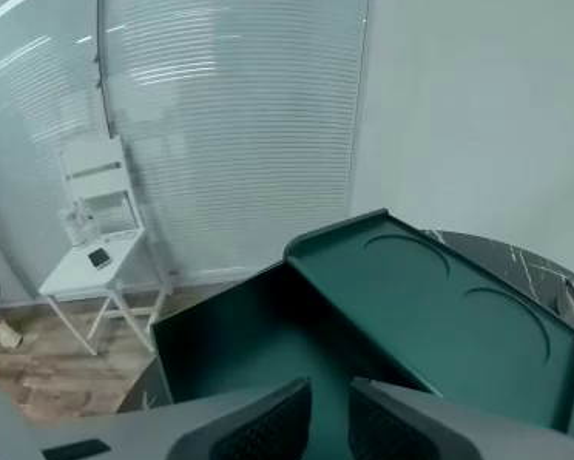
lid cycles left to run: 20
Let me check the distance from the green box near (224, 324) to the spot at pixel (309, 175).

96.2 cm.

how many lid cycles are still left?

There are 20 lid cycles left to run.

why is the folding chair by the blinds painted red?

it's not red, it's white

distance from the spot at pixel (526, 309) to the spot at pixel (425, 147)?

98.4 cm.

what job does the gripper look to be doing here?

opening or closing a box

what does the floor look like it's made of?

It looks like wood or wood-effect planks.

